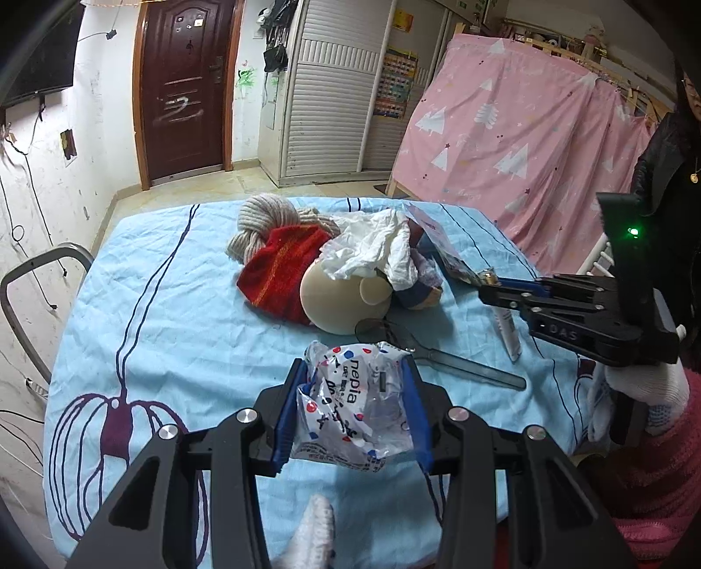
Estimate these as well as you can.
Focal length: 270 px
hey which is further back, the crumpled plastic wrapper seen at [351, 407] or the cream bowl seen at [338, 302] The cream bowl
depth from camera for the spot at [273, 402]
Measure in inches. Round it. Around 3in
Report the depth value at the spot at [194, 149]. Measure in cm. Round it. Around 185cm
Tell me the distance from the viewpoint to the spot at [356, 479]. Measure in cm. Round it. Around 13cm
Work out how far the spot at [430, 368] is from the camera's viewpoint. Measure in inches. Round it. Around 8in
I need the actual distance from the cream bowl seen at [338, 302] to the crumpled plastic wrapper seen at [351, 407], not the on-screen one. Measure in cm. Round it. Around 9cm
